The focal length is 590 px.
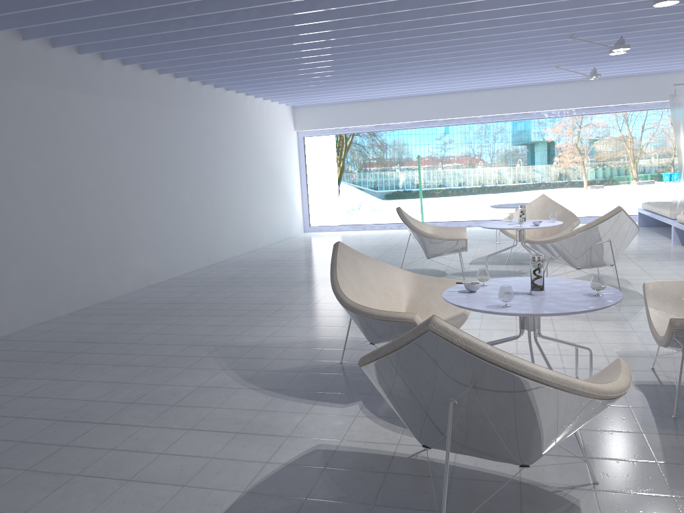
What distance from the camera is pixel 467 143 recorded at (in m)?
12.4

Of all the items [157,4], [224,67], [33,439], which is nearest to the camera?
[33,439]

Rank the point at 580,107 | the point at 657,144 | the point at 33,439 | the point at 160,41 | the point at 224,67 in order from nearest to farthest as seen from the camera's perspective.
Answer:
the point at 33,439 → the point at 160,41 → the point at 224,67 → the point at 580,107 → the point at 657,144

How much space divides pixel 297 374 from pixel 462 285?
111 cm

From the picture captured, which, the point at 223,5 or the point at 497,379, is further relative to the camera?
the point at 223,5

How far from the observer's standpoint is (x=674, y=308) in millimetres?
3106

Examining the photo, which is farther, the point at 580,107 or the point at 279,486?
the point at 580,107

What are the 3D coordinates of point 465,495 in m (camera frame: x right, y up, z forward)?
(0.44, -0.85, 2.11)

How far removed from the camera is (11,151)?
4997 millimetres

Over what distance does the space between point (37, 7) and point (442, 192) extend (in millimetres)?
9518

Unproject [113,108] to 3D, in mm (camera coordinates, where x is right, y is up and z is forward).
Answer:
(-2424, 1572, 6295)

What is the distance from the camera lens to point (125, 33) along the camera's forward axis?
17.2ft

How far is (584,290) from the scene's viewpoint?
283 centimetres

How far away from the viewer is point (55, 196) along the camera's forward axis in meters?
5.46

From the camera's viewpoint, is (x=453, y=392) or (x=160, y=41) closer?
(x=453, y=392)

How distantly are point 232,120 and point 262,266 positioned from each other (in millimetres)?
2540

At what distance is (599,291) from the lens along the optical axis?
2798 mm

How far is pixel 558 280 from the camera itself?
310 centimetres

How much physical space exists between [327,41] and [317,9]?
144 cm

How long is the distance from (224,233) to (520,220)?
4520 mm

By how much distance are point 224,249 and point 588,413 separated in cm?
734

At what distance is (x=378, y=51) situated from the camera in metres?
6.72

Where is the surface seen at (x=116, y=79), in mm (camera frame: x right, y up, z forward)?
(-2416, 1893, 6348)
